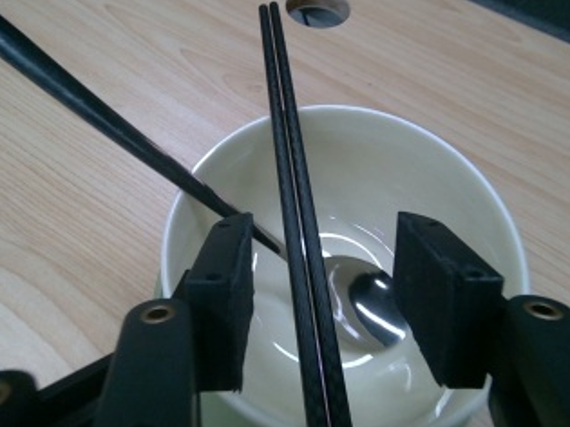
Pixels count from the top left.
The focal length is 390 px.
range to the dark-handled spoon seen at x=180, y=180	13.5 centimetres.
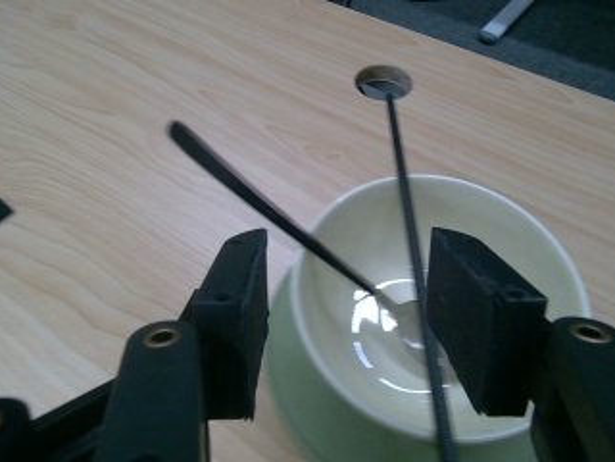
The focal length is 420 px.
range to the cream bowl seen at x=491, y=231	20.5 centimetres.
